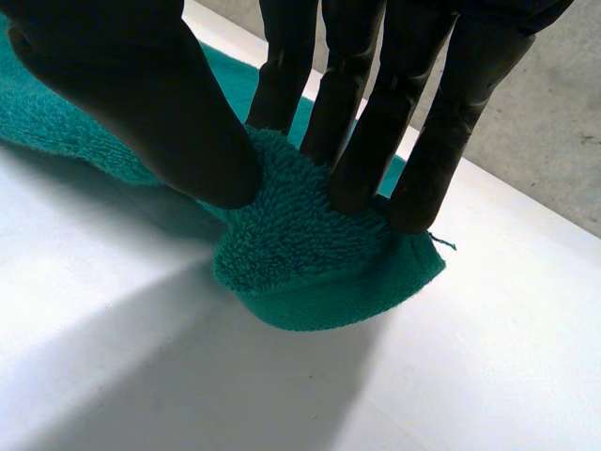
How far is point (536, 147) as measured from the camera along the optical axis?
54.7 cm

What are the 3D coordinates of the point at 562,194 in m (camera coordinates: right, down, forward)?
(0.398, -0.041, 0.548)

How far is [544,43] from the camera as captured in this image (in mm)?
506

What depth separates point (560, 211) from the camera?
554 mm

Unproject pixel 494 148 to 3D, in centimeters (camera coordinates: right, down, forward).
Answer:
(30.9, -11.5, 57.6)

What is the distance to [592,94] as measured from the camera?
497 mm

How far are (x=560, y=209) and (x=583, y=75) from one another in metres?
0.189

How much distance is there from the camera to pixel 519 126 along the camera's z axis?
0.550 metres

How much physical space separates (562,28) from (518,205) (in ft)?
0.802

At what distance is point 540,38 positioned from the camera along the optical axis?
507 millimetres

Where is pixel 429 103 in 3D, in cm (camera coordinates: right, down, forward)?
(21.6, -19.3, 60.0)

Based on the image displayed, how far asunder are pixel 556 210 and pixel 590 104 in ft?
0.505

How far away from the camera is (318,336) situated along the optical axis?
0.530 feet

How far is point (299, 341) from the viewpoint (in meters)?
0.156

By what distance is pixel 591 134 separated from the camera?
1.676 feet
